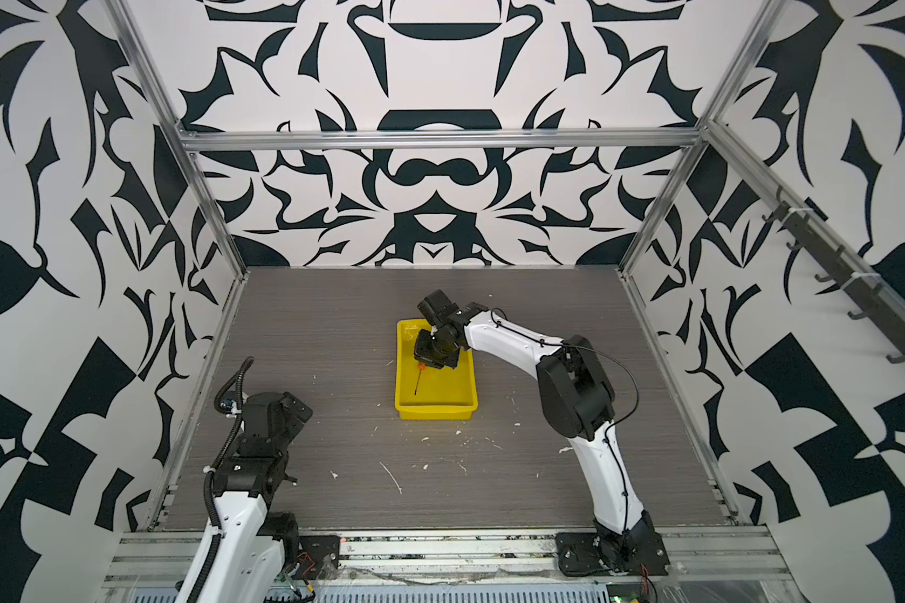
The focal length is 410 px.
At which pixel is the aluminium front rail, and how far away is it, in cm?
(703, 555), 77.2 cm
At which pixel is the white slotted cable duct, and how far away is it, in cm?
(528, 598), 71.6 cm
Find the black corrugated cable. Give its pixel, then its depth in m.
(213, 518), 0.518 m
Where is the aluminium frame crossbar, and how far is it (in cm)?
(680, 139), 96.5 cm
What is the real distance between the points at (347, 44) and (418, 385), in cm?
73.0
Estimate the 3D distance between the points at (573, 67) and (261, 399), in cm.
88.7
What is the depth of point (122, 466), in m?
0.784
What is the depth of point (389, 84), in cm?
88.0
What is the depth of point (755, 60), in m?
0.814
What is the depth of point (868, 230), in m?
0.611
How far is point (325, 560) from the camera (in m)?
0.742
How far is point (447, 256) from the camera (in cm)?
125.6
